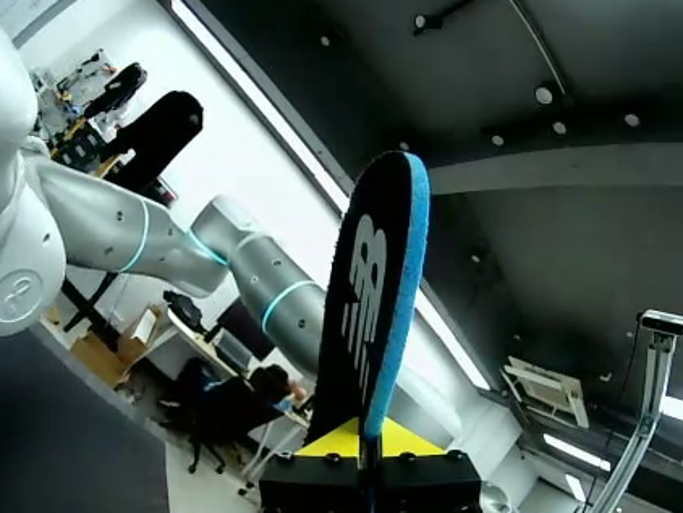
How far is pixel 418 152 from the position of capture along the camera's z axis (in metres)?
3.149

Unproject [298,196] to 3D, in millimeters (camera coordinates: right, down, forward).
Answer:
(-431, -599, 3369)

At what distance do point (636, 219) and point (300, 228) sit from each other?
2.984 metres

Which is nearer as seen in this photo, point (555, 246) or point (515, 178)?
point (515, 178)

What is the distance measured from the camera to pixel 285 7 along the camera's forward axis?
2.706 meters

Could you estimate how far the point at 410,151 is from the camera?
10.617 ft

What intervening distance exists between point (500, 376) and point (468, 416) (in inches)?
32.54

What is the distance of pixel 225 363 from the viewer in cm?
261.2

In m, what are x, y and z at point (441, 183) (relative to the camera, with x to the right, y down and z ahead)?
(0.824, -0.625, 2.754)

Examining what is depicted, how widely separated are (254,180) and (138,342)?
181.5 cm

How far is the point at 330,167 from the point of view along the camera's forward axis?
10.059 feet

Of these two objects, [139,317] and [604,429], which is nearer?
[139,317]

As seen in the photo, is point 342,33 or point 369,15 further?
point 342,33

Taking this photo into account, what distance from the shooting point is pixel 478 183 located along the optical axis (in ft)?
7.879

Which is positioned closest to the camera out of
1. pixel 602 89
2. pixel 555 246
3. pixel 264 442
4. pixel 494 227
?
pixel 602 89

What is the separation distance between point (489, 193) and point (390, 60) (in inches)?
59.85

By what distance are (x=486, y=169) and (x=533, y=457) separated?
5.020m

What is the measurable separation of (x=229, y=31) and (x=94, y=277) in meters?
2.519

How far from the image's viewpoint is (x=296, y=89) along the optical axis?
2922mm

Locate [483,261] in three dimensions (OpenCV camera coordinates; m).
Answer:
(1.611, 0.037, 3.677)

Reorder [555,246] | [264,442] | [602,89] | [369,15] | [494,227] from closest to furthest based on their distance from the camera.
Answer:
[602,89] → [369,15] → [555,246] → [264,442] → [494,227]

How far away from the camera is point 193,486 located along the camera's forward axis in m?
1.806

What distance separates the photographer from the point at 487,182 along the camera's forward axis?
2.324 metres
